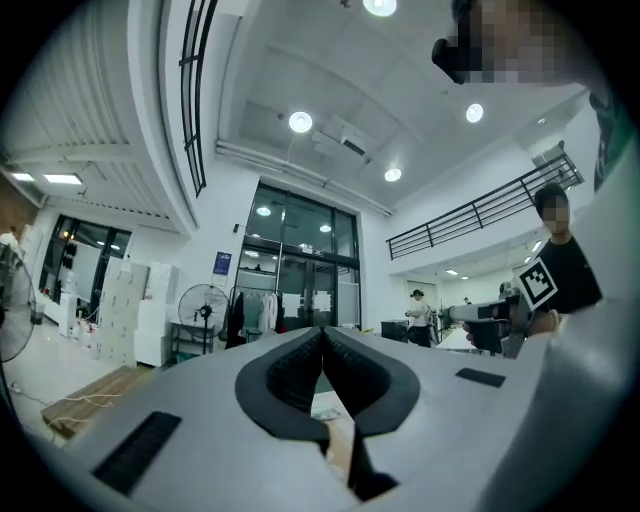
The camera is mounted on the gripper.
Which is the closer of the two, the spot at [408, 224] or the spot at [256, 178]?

The spot at [256, 178].

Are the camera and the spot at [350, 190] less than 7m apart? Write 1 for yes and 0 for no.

1

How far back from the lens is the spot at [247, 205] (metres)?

~3.46m.

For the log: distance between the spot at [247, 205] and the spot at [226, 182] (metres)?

~0.87m.

